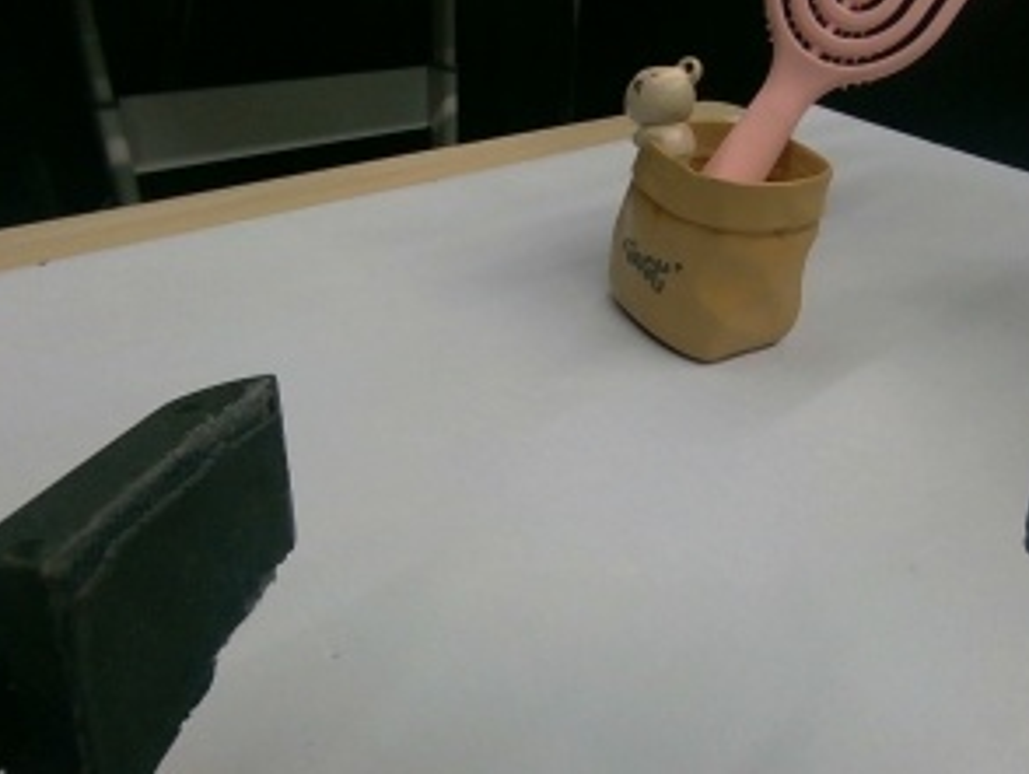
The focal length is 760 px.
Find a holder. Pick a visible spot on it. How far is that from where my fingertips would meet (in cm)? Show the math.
Where the fingertips would meet: at (656, 403), depth ≈ 11.4 cm
Holder: at (712, 239), depth ≈ 27.8 cm
Ahead = object depth - fingertip depth = 27.8 - 11.4 = 16.4 cm
Right of the fingertips ≈ 3.5 cm
Down from the fingertips ≈ -4.9 cm
Straight-line distance = √(ahead² + right² + down²) = √(16.4² + 3.5² + (-4.9)²) = 17.5 cm
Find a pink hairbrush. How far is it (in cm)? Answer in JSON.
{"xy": [834, 19], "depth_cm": 28.1}
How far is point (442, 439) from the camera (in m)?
0.255
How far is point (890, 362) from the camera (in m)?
0.324
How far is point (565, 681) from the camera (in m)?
0.186
